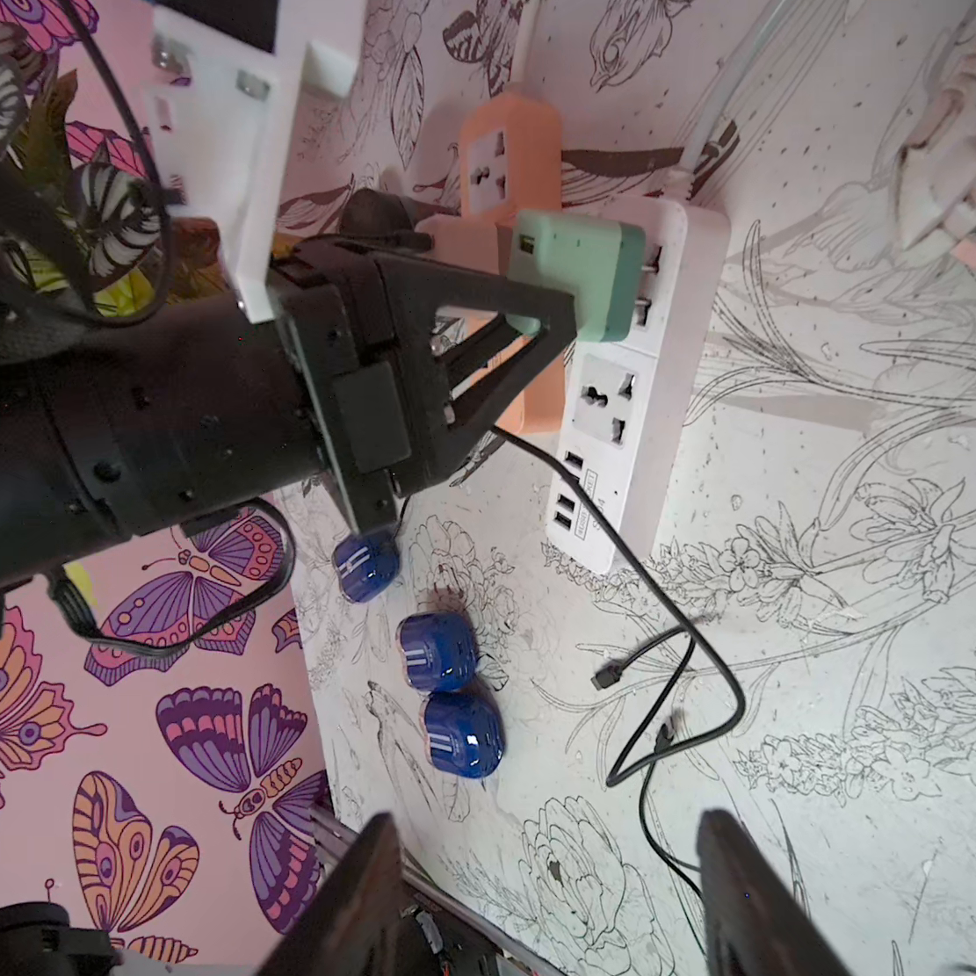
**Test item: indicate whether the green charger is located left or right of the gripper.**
right

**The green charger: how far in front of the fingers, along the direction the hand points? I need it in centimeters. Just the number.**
17.0

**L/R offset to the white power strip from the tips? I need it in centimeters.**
right by 3.4

